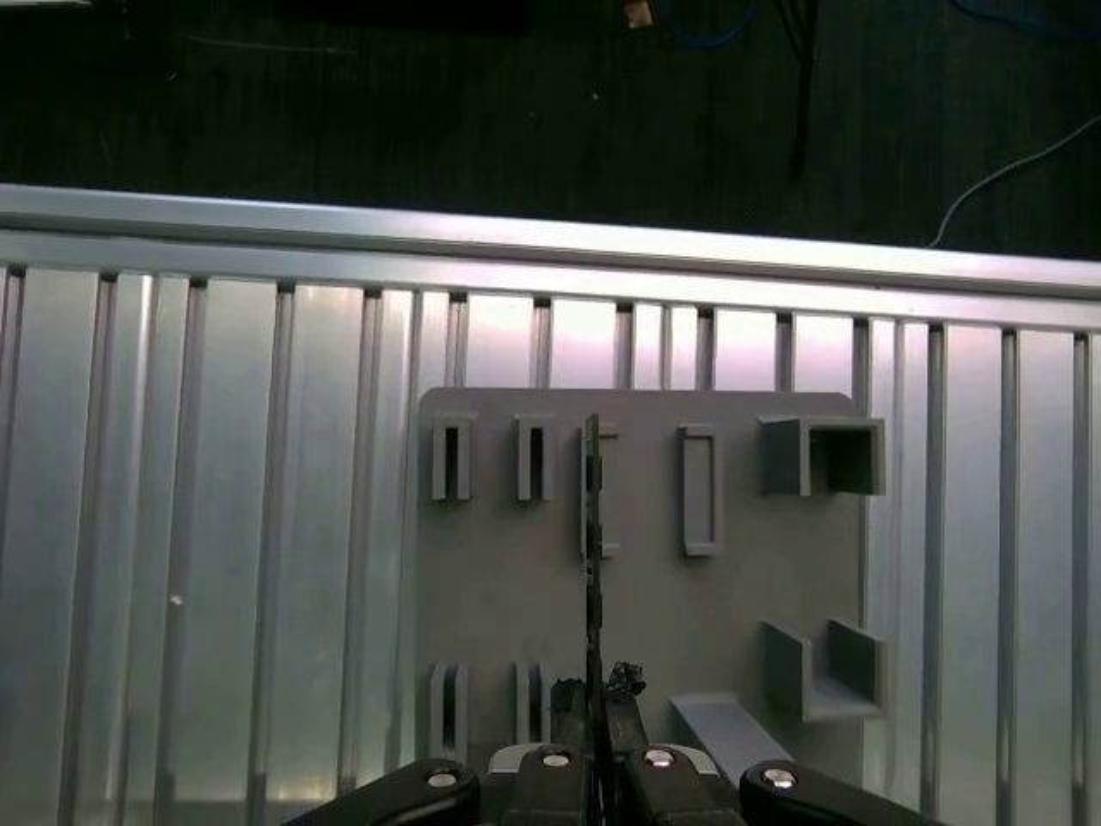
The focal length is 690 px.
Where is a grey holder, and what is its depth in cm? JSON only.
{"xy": [843, 689], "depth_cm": 29.7}
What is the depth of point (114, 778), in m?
0.30
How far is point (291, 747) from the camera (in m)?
0.30
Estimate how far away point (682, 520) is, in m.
0.31
